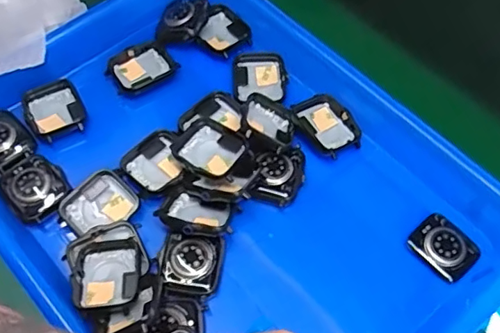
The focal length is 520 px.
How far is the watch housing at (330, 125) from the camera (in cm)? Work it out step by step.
Endpoints: (310, 98), (342, 150)
True size ≈ 4.1 cm
Size in pixels = sqrt((342 - 310)^2 + (150 - 98)^2) = 61 px
Distance = focal length * true size / size in pixels = 520 * 4.1 / 61 = 35.0 cm
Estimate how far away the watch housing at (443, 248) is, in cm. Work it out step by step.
Endpoints: (418, 224), (469, 270)
True size ≈ 4.1 cm
Size in pixels = sqrt((469 - 418)^2 + (270 - 224)^2) = 69 px
Distance = focal length * true size / size in pixels = 520 * 4.1 / 69 = 30.9 cm
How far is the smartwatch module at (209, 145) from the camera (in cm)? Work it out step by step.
Endpoints: (180, 135), (235, 165)
True size ≈ 4.1 cm
Size in pixels = sqrt((235 - 180)^2 + (165 - 135)^2) = 63 px
Distance = focal length * true size / size in pixels = 520 * 4.1 / 63 = 33.8 cm
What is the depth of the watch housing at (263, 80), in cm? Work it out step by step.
Endpoints: (232, 77), (287, 77)
True size ≈ 3.9 cm
Size in pixels = 287 - 232 = 55 px
Distance = focal length * true size / size in pixels = 520 * 3.9 / 55 = 36.9 cm
